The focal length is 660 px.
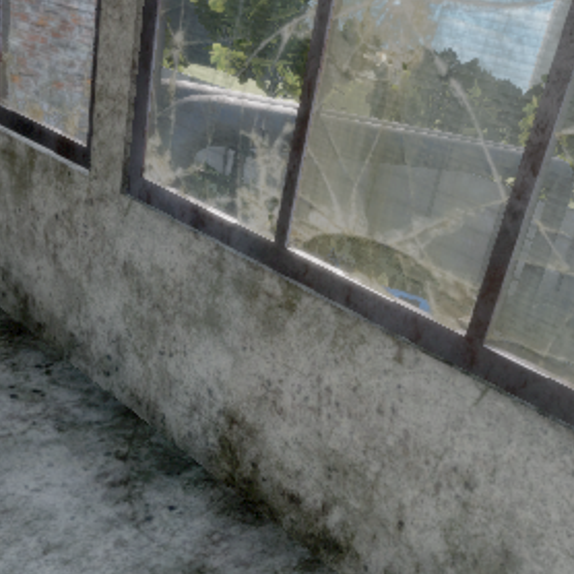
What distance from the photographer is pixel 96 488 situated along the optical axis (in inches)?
87.0

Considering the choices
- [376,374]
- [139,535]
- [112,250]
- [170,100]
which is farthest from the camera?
[170,100]

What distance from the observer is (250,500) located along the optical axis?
2.24 meters

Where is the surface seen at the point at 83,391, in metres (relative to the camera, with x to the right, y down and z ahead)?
(-0.78, 0.43, 2.78)

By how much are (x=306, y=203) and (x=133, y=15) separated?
27.2 metres

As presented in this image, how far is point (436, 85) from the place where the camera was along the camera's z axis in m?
31.6

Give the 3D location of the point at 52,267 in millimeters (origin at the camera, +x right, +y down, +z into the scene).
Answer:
(-936, -57, 2995)

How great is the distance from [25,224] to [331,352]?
5.75ft

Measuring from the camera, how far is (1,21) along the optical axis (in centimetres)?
310

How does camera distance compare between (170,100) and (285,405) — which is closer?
(285,405)

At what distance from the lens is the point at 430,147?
37.6 feet

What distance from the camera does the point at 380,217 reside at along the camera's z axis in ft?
87.3

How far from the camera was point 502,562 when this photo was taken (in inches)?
61.0

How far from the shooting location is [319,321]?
1.94 m

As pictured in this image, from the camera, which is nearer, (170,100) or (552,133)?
(552,133)

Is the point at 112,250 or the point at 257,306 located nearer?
the point at 257,306

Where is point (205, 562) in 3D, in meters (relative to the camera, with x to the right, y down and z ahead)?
(-0.23, 0.82, 1.95)

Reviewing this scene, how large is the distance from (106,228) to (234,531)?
1.24 metres

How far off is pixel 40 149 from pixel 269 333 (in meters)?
1.43

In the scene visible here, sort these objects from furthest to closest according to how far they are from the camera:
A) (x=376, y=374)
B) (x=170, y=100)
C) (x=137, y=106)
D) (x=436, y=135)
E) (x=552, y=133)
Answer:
(x=436, y=135) → (x=170, y=100) → (x=137, y=106) → (x=376, y=374) → (x=552, y=133)

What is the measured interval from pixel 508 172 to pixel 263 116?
6966 mm

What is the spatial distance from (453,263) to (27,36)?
1810cm

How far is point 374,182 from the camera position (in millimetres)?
26708
